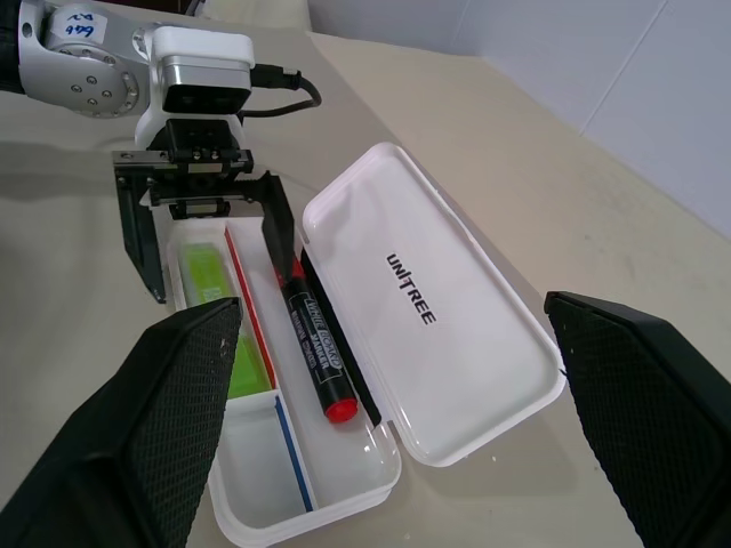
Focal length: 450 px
So how far away from us is the marker near (336, 394) in this picture, in cm? Round it. Spell it out.
Twenty-four centimetres
Before I do anything, I need to know how wide the marker near (336, 394) is. (Unit: cm) Round it. Spell it out.
Two centimetres
